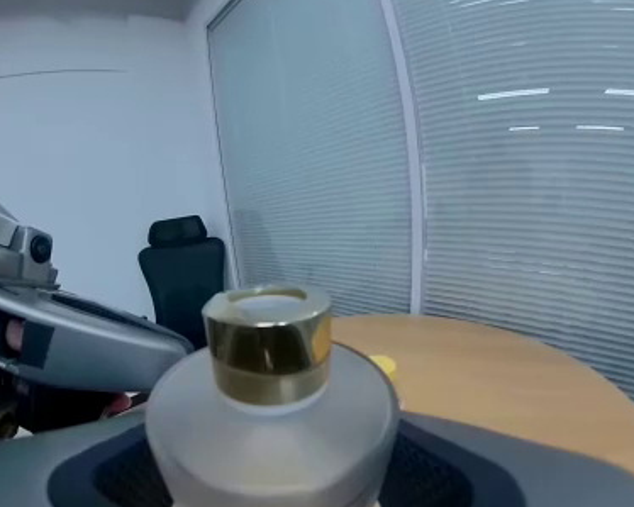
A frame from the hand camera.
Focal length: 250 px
Between point [226, 214] and point [304, 85], the one that comes first in depth is point [304, 85].
Between point [126, 334] and point [194, 219], the one that comes first in depth is point [126, 334].
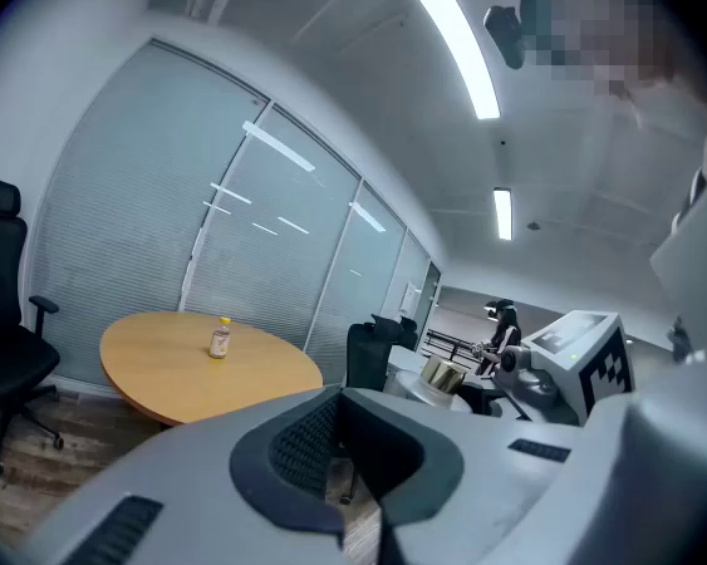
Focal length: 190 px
Between point [383, 190] and point [379, 371], the one that comes first in depth is point [379, 371].
Between point [408, 303] and point [313, 206], the one that comes first in depth is point [313, 206].
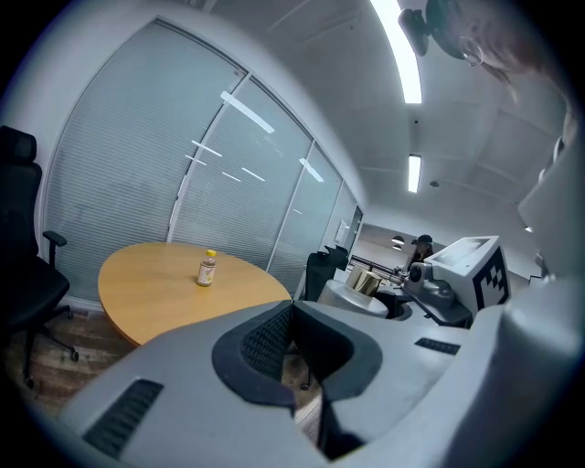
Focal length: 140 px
Between point [301, 118] and point [366, 285], the one that comes first in depth is point [366, 285].
Between point [348, 192] and point [313, 242], the one that comes first in depth is point [313, 242].
